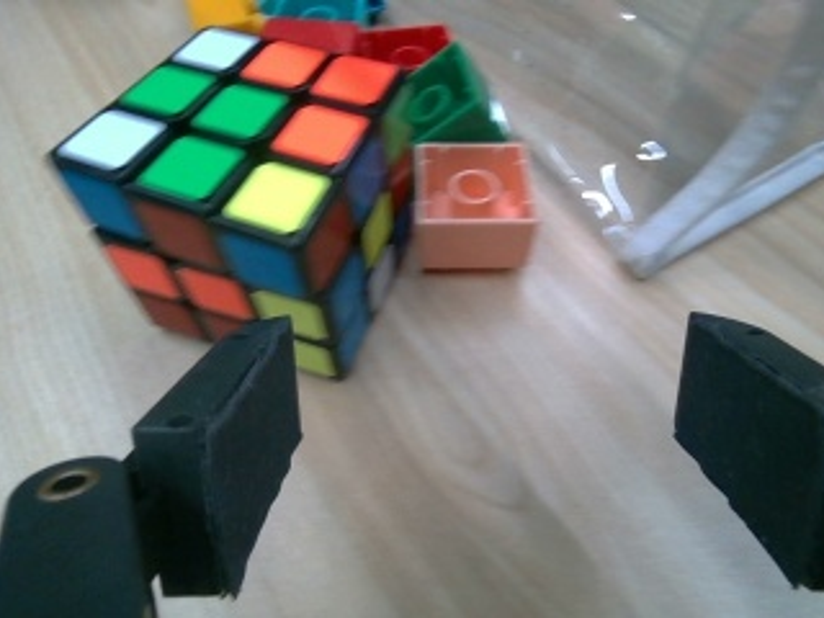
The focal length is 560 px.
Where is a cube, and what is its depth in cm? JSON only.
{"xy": [243, 194], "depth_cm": 10.6}
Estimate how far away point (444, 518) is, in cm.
12.8
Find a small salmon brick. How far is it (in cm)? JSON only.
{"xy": [475, 204], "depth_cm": 15.5}
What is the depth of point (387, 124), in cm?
12.3
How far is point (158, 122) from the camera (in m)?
0.114
